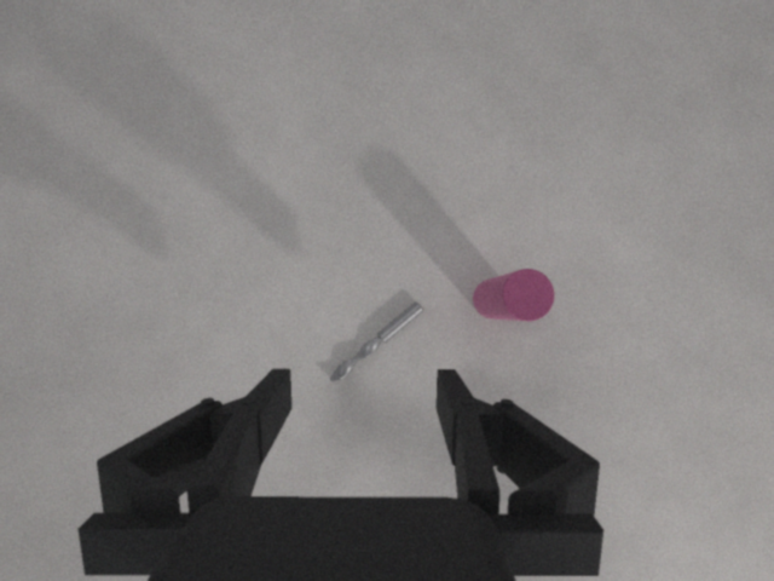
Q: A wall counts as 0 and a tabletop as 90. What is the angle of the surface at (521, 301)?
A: 90 degrees
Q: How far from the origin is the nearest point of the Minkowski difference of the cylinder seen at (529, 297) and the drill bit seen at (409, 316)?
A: 34 mm
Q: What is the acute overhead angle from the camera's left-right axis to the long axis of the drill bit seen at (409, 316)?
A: 40 degrees
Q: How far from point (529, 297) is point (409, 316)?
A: 77 mm
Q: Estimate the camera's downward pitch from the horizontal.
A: 86 degrees
